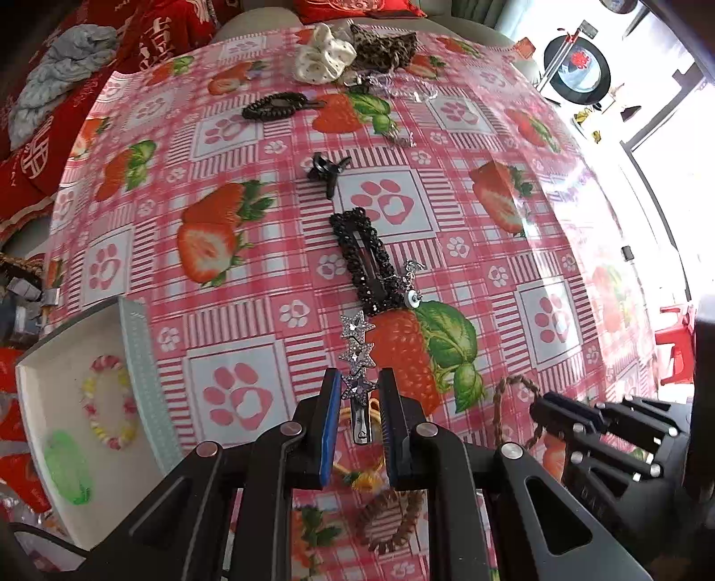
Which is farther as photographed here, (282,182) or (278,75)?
(278,75)

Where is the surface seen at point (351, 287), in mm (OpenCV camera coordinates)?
(-6, -12, 186)

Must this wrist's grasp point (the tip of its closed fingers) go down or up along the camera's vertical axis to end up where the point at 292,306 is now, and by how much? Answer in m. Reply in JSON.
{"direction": "up", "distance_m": 0.034}

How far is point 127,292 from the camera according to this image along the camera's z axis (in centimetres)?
16.5

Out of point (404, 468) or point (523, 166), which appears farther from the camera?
point (523, 166)

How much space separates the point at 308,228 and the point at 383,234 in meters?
0.06

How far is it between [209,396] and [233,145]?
0.707 feet

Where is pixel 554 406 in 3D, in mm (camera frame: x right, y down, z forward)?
(129, 68, 142)

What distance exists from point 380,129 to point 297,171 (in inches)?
3.76

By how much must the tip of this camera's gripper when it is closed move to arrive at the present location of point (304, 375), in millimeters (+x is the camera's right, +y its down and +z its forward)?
(-35, 10, 39)

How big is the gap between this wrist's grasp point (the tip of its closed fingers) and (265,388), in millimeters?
72

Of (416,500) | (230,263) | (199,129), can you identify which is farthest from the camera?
(199,129)

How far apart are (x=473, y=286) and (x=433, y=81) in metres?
0.29

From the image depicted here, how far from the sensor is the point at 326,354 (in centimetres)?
17.4

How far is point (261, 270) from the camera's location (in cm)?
18.1

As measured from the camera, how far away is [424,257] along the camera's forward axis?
198mm

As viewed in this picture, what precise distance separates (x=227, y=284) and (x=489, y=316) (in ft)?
0.63

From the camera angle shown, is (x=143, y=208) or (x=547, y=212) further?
(x=547, y=212)

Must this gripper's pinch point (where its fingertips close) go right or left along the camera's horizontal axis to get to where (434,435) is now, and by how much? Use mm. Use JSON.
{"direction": "right", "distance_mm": 22}

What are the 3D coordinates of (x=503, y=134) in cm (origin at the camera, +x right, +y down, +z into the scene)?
(16.9, -20.2, 24.8)

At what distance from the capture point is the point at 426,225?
8.05 inches

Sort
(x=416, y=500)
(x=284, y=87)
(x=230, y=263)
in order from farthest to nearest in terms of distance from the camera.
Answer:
(x=284, y=87), (x=230, y=263), (x=416, y=500)

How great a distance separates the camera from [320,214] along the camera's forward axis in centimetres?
19.7

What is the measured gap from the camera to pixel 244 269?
7.09 inches

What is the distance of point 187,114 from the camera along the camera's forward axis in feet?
0.70

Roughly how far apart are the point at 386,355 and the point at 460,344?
0.06m

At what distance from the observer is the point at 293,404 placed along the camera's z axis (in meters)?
0.16
